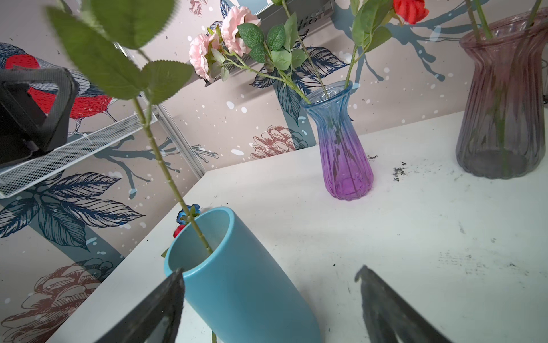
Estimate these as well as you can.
Which is closer to your fingertips, the thin green stem near 488,37 or the red rose near 411,15?
=> The closer one is the red rose.
If I wanted my jaws lined up with the blue vase near 242,294, how far would I slide sideways?
=> Best guess: 0.024 meters left.
Compute the lateral displacement of the purple vase near 345,165 from the center of the fingertips.
=> Probably 0.151 meters right.
0.2 meters forward along the gripper axis — would that still leave it short of the purple vase near 345,165? Reply YES or NO.
=> YES
